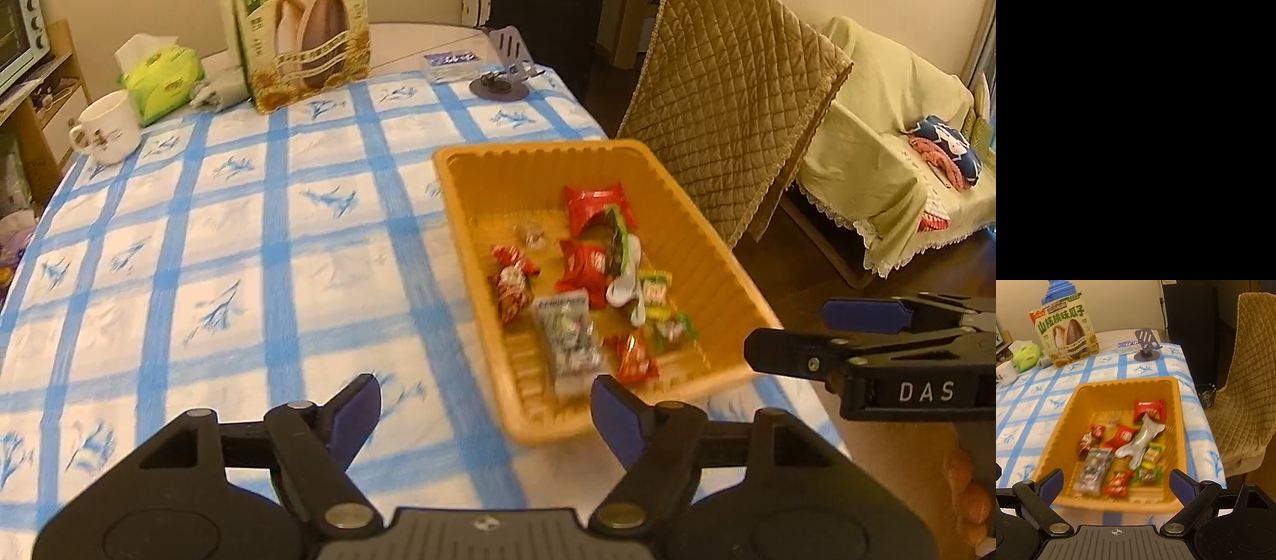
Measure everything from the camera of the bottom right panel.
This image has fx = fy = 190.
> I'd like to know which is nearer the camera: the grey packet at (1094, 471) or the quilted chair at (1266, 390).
the grey packet
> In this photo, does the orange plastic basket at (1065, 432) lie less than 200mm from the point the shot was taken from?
nope
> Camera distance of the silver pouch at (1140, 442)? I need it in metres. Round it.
0.33m
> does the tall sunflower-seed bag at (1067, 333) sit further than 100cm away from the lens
nope
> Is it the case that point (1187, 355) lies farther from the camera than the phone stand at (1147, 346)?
yep
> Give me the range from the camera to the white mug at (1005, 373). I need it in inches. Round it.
26in
